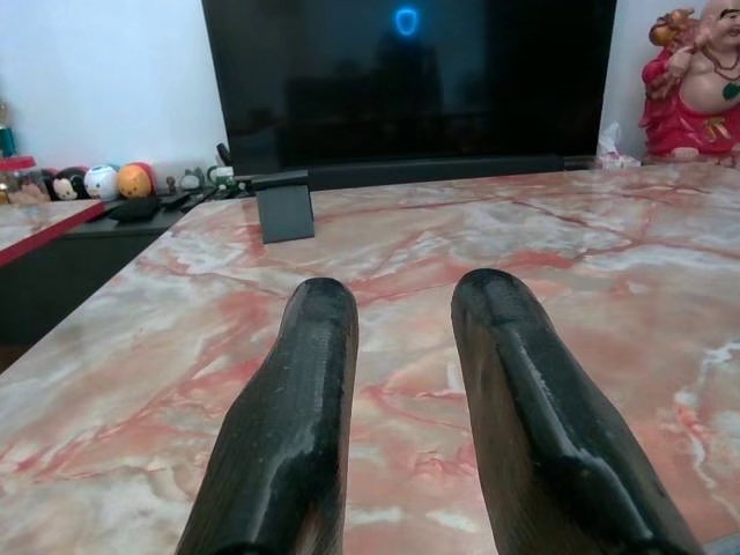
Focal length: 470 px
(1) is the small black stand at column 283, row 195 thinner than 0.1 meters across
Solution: Yep
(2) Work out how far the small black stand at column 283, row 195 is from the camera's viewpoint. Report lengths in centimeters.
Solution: 58.7
